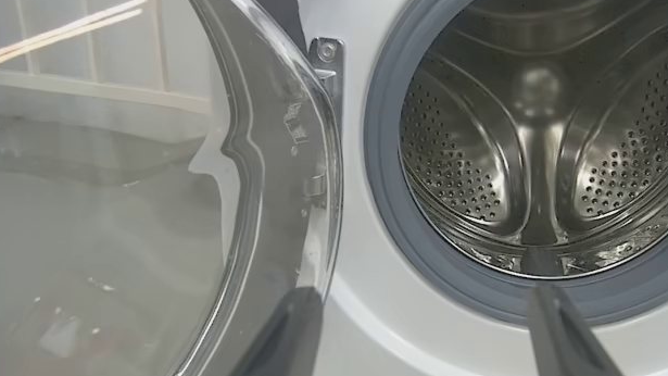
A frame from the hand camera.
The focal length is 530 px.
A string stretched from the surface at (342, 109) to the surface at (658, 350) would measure 355 millimetres.
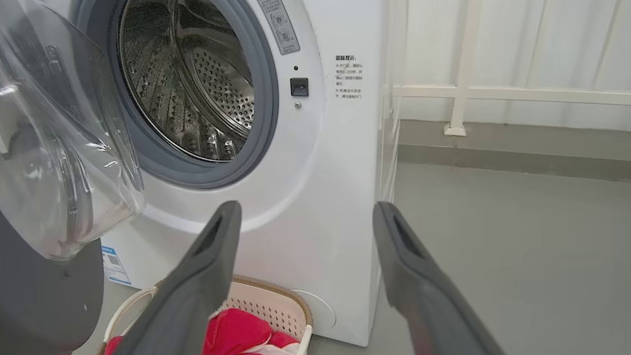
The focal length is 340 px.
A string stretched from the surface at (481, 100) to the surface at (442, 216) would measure 533 millimetres.
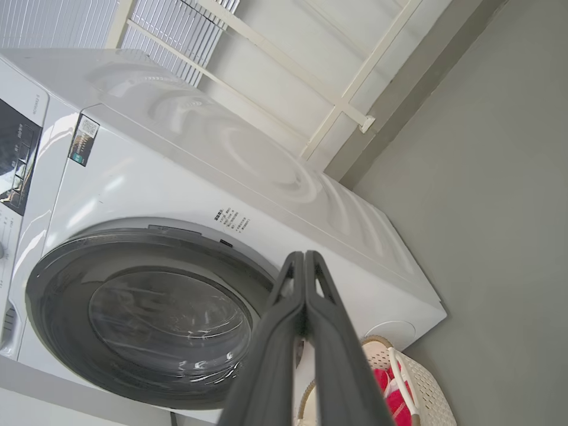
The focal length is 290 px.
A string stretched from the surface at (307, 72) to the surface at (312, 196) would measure 685 millimetres.
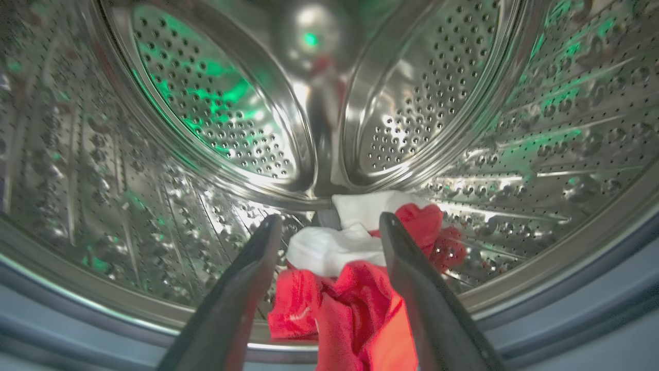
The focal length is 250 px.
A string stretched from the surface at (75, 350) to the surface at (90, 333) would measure 11 millimetres.
